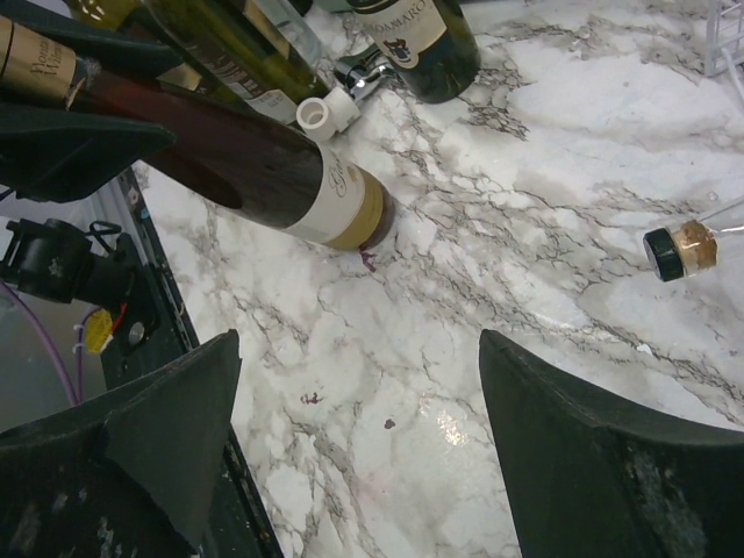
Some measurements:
**how far the wine bottle seen at <264, 70> from gripper fingers
Round it. Write numbers in words.**
thirty-eight centimetres

**The gripper needs to line up with the labelled bottle seen at <706, 241>; what side-to-side move does that take? Round it. Write numbers in words.**
seventeen centimetres right

**how much further forward from the gripper tips to the labelled bottle seen at <706, 241>
Round it. Write numbers in words.**
eight centimetres

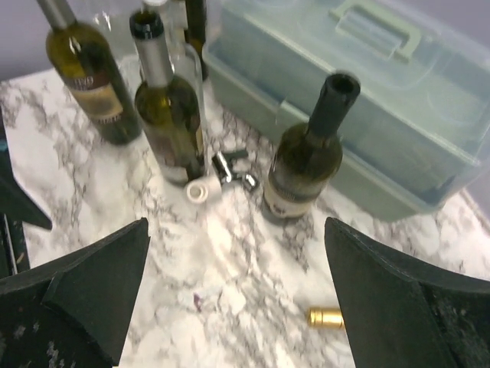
**how far the wine bottle seen at <165, 100> from gripper fingers
Round it. Write numbers in words.**
twenty-two centimetres

